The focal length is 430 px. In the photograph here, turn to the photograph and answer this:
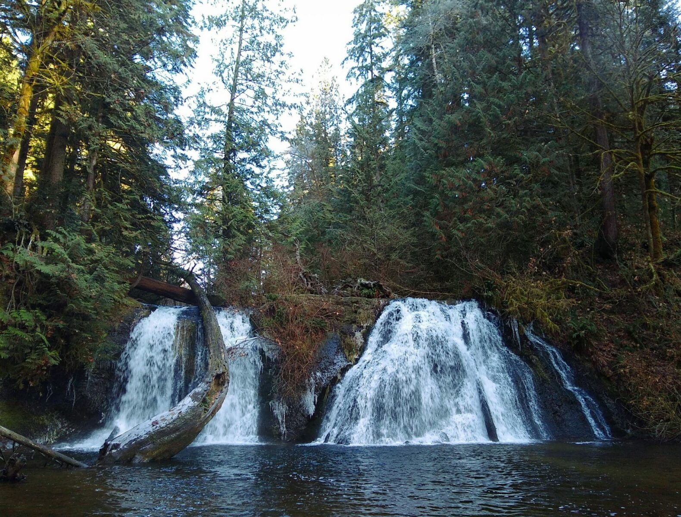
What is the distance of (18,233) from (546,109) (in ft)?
48.3

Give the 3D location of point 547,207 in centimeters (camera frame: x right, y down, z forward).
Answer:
(626, -154, 1301)

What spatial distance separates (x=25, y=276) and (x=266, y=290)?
5.73 meters

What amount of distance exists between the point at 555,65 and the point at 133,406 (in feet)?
52.7

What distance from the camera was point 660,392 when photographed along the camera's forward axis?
30.1 ft

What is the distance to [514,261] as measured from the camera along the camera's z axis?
43.8 ft

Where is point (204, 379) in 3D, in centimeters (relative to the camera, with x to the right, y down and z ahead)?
(-258, 230, 816)

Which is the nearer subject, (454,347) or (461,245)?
(454,347)

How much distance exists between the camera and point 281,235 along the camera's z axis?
1580 cm

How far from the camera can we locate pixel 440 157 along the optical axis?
597 inches

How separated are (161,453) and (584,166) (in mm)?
15023

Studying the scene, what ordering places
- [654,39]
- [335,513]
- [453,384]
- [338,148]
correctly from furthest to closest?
[338,148] > [654,39] > [453,384] > [335,513]

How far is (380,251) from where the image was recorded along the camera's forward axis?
51.2 feet

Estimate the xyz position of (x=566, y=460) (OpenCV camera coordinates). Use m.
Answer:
(3.47, 3.10, 6.61)

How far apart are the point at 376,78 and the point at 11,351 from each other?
72.8 feet

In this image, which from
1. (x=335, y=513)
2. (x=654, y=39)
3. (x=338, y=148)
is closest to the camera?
(x=335, y=513)

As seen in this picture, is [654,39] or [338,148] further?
[338,148]

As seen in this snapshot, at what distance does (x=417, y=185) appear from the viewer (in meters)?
16.1

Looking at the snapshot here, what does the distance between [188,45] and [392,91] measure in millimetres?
13857

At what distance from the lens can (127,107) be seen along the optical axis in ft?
37.4

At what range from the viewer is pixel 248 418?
1030 centimetres

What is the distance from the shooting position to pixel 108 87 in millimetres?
11109

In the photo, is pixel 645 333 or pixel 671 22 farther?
pixel 671 22
